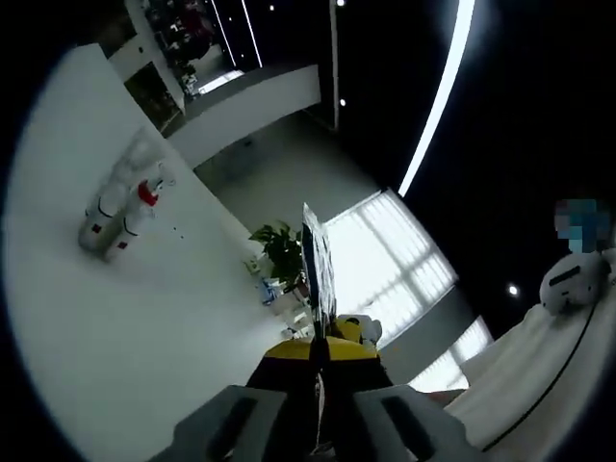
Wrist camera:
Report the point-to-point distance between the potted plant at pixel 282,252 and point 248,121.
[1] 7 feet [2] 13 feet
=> 1
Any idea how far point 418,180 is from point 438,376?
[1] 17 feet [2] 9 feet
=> 2
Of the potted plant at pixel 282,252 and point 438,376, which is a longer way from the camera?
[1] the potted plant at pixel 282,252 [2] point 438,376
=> 2
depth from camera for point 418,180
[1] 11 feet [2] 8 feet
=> 2
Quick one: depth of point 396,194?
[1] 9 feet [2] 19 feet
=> 1
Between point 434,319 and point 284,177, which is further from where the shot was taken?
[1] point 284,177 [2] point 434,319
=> 1
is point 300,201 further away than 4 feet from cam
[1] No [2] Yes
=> 2
